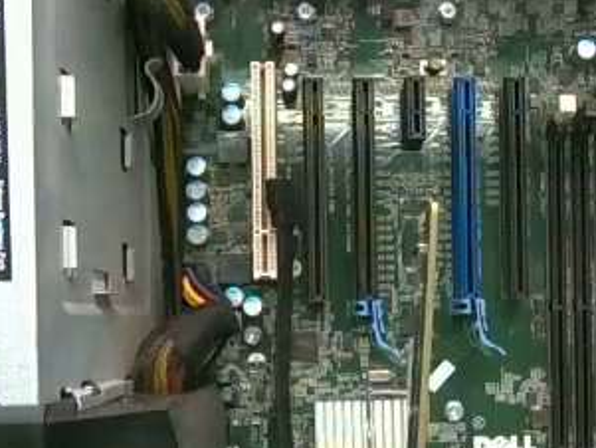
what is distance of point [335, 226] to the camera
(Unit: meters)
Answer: 0.325 m
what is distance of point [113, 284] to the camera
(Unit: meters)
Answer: 0.249 m
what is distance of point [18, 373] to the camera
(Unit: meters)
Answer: 0.176 m
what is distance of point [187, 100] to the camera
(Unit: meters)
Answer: 0.333 m
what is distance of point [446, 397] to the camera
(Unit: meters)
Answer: 0.314 m
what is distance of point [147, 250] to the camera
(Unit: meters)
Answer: 0.295 m
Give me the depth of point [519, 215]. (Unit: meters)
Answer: 0.317 m
